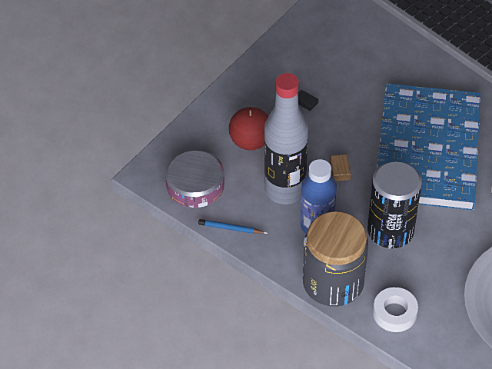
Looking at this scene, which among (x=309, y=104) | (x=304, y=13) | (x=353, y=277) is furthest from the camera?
(x=304, y=13)

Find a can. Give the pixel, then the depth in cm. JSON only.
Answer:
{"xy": [393, 204], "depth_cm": 170.6}

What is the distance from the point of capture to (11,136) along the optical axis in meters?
2.835

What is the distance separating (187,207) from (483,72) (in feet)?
1.693

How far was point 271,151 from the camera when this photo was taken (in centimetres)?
175.8

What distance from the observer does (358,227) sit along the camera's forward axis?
1675mm

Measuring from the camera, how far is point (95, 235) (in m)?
2.668

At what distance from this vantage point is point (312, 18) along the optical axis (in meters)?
2.069

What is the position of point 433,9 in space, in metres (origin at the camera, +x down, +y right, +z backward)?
(-0.282, 0.302, -2.054)

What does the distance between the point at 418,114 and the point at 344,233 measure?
0.326m

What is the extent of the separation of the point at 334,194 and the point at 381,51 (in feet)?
1.211

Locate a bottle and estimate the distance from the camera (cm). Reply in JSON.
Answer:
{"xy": [317, 193], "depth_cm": 173.0}

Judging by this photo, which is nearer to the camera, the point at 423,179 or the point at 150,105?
the point at 423,179

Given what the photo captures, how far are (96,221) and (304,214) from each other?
39.09 inches

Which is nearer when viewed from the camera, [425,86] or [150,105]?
[425,86]

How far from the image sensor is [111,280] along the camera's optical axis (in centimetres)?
259.9

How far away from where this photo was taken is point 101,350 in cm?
249.9

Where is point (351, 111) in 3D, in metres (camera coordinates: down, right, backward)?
(-0.112, 0.161, -1.948)

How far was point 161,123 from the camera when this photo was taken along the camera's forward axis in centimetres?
285.3
